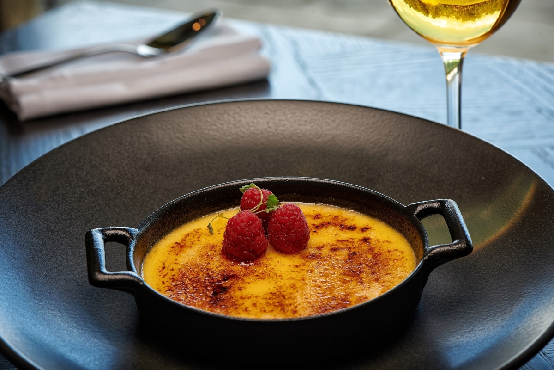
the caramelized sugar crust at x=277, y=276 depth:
0.424 m
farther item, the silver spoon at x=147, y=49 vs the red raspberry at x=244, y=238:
The silver spoon
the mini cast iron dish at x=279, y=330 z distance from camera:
0.359 m
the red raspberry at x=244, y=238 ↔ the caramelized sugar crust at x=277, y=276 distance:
0.023 m
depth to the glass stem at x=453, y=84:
0.538 m
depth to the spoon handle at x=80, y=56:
0.685 m
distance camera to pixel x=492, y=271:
0.416 m
